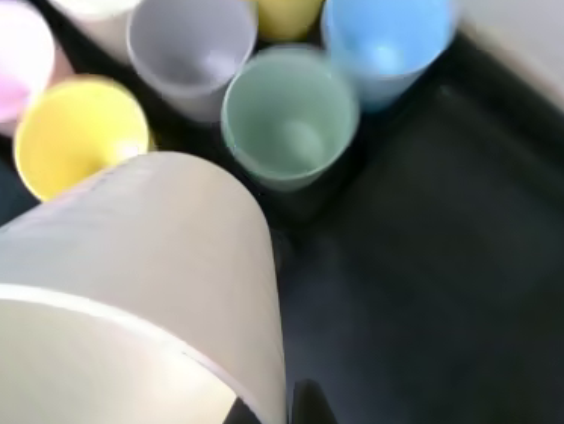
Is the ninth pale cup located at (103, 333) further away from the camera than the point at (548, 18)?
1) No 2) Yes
1) No
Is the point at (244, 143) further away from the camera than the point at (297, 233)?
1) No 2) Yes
1) No
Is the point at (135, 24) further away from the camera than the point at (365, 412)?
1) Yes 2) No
2) No
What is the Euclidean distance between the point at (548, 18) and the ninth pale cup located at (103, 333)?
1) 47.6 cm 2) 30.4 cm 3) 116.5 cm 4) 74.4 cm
2) 30.4 cm
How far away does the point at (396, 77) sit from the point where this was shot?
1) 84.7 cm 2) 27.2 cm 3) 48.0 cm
2) 27.2 cm
